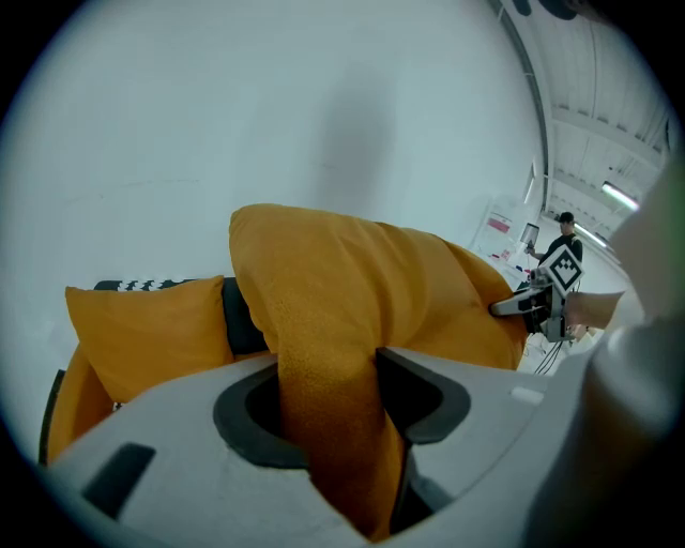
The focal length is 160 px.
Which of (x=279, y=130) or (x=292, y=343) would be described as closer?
(x=292, y=343)

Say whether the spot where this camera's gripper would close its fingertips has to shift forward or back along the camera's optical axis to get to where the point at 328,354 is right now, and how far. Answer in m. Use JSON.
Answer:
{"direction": "back", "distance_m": 0.026}

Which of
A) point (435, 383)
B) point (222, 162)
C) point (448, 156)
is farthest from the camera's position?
point (448, 156)

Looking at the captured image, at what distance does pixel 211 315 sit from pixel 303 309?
40.4 centimetres

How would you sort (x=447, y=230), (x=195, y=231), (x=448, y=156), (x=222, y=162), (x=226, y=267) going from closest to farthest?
(x=222, y=162) → (x=195, y=231) → (x=226, y=267) → (x=448, y=156) → (x=447, y=230)

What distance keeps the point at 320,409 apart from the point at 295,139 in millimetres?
507

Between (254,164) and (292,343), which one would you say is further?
(254,164)

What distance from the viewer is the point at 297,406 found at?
0.232 ft

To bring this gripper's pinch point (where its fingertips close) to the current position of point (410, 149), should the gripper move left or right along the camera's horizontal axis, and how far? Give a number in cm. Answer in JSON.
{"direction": "right", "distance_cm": 23.5}

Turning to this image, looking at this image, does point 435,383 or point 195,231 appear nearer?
point 435,383

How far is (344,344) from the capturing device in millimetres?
91

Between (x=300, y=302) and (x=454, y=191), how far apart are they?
95.7 centimetres

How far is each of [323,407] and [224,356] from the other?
1.561 feet

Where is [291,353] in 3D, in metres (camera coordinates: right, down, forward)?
(-0.028, 0.044, 0.079)

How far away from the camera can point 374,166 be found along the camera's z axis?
18.43 inches

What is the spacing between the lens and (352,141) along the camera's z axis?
398 millimetres

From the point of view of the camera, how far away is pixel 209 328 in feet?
1.08

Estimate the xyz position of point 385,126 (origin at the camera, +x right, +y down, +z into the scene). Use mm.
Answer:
(135, -463, 403)

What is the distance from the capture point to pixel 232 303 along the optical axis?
1.425 ft

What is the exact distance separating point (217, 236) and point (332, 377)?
1.581 ft

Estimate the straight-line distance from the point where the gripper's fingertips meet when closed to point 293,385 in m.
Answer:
0.05

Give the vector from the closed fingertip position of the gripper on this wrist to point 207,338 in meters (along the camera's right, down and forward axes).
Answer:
(-0.359, 0.120, 0.215)

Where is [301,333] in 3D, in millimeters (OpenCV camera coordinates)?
(-24, 35, 86)

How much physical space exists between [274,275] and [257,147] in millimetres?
411

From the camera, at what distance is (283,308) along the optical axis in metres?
0.09

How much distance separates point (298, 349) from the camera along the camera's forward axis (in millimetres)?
81

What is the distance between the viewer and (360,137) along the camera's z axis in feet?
1.31
